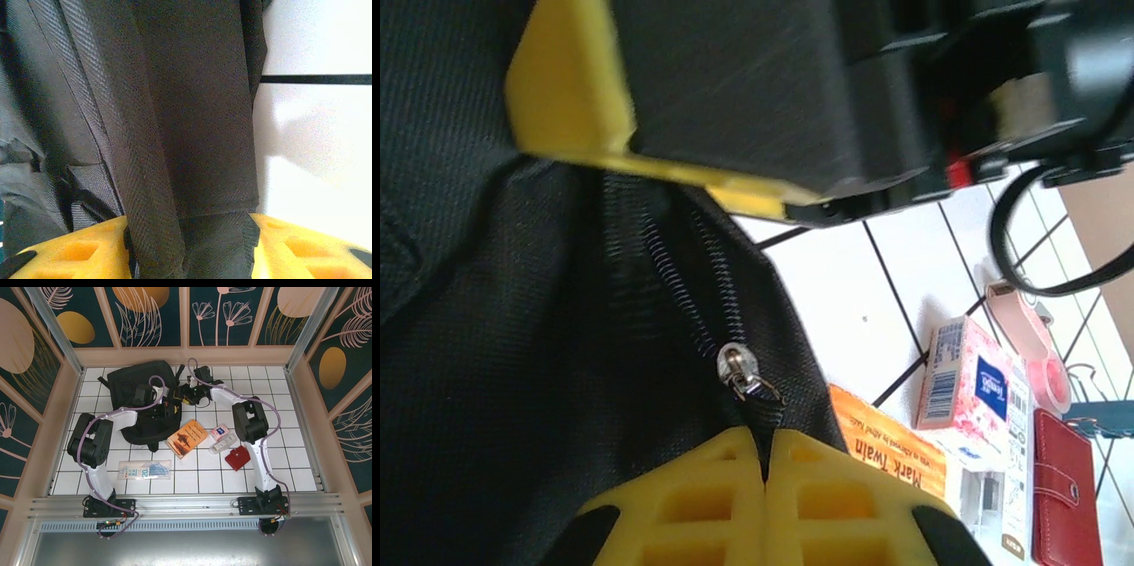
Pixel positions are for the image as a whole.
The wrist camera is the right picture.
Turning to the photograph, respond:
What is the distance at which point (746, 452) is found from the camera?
0.266ft

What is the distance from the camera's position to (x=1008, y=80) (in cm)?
8.3

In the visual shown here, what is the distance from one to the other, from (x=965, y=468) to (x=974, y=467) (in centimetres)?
1.1

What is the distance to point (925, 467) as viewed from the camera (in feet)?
0.739

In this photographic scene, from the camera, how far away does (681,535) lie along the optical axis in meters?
0.059

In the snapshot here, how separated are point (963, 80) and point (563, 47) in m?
0.076

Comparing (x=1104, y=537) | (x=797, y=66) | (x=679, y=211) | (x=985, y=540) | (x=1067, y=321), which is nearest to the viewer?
(x=797, y=66)

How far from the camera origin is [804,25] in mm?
69

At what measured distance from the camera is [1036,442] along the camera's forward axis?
333 mm

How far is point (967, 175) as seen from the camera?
100 mm

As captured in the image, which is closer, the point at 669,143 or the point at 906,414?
the point at 669,143

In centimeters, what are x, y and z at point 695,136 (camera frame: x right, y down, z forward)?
(-0.9, -2.3, 7.2)

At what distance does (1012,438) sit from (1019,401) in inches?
1.15

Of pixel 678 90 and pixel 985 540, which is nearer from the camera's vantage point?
pixel 678 90

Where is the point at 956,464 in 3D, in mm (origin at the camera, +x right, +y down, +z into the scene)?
(119, 105, 273)

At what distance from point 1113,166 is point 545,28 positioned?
12.6cm

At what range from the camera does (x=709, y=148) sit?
2.85 inches
